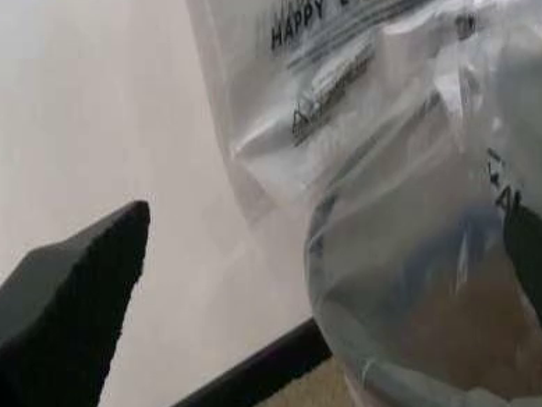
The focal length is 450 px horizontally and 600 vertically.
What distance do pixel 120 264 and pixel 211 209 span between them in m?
0.373

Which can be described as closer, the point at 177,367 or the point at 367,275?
the point at 367,275

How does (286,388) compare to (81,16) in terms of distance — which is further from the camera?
(286,388)

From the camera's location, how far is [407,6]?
1.399ft

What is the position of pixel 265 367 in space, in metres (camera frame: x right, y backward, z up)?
(-0.005, -0.539, -0.147)

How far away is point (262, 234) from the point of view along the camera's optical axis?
1.635 feet

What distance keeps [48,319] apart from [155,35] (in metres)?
0.371

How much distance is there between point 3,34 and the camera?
38.9 cm

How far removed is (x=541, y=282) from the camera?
106 mm

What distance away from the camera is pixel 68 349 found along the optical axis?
8.4cm

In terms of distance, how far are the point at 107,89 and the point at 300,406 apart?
13.15 inches

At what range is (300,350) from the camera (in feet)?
1.787

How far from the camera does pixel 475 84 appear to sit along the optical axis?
0.261 m

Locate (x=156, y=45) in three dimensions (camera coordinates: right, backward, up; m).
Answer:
(-0.104, -0.421, 0.109)

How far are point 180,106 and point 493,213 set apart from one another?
0.951 ft

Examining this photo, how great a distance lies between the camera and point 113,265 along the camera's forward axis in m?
0.101

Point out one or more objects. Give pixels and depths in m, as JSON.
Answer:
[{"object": "bagged bin", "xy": [457, 340], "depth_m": 0.290}]

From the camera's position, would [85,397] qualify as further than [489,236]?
No
